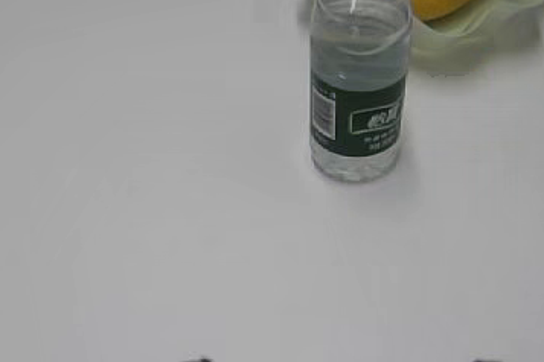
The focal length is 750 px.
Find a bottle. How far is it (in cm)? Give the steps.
Location: (361, 9)
Opposite edges: (311, 36), (408, 37)
Size in the image = √((408 - 311)² + (37 - 36)²) = 97 px
True size ≈ 5.4 cm
Distance from the camera = focal length × true size / size in the image = 750 × 5.4 / 97 = 41.8 cm
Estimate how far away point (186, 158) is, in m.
0.497
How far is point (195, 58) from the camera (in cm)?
57.0
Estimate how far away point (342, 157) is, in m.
0.467
